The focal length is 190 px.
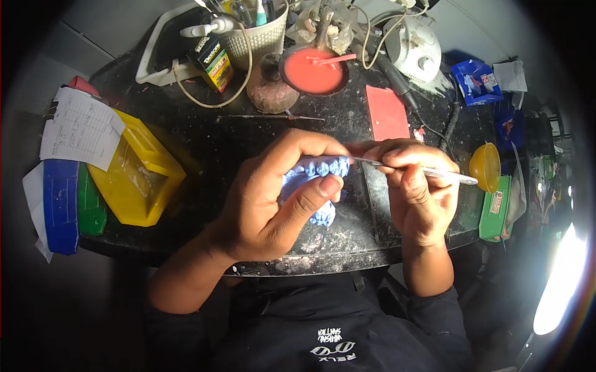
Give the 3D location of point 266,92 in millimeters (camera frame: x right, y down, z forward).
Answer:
(-36, -131, 215)

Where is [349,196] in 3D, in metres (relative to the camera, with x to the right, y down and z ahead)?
(0.082, 0.000, 0.282)

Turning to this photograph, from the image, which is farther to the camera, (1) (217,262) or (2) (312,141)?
(1) (217,262)

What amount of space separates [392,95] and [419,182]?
247mm

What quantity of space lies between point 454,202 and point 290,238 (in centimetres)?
15.6

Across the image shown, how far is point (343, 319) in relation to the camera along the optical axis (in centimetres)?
25.8

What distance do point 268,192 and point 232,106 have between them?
201mm

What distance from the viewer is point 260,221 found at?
13.4 centimetres

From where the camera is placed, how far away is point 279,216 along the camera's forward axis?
142 millimetres

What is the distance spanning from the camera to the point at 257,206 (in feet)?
0.416

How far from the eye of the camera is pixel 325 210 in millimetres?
163

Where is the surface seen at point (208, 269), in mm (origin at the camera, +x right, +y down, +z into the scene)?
(-92, 78, 178)

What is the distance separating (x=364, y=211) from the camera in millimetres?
286

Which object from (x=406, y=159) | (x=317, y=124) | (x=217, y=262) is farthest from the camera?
(x=317, y=124)

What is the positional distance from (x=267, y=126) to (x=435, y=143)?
12.43 inches

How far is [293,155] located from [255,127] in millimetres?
169

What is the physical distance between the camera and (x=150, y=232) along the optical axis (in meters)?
0.255

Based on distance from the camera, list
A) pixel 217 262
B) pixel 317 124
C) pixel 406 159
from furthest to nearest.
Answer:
1. pixel 317 124
2. pixel 217 262
3. pixel 406 159

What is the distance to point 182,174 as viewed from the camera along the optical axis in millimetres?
236

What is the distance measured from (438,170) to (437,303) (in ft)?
0.952

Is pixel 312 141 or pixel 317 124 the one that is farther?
pixel 317 124

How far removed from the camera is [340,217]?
0.284 m
